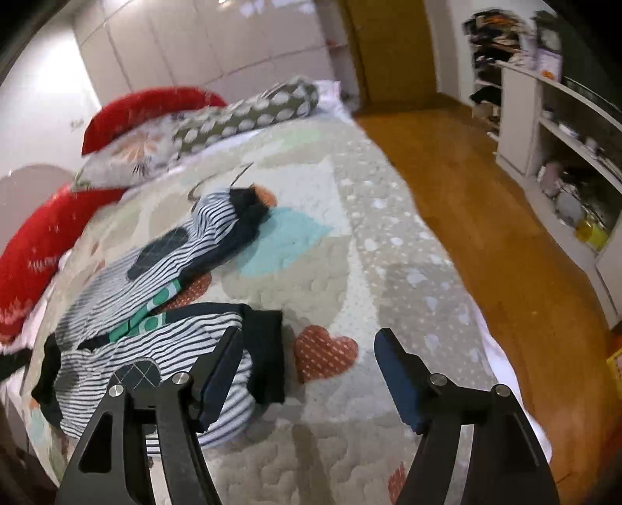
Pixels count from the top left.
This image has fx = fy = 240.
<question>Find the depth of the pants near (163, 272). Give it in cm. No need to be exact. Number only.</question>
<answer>23</answer>
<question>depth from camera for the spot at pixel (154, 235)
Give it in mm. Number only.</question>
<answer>334</answer>
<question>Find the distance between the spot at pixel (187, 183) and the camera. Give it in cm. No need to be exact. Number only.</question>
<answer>42</answer>
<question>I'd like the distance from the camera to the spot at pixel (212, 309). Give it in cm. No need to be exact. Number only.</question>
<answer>18</answer>
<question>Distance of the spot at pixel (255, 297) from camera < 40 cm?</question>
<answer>yes</answer>
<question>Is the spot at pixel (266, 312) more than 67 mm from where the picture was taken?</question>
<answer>yes</answer>
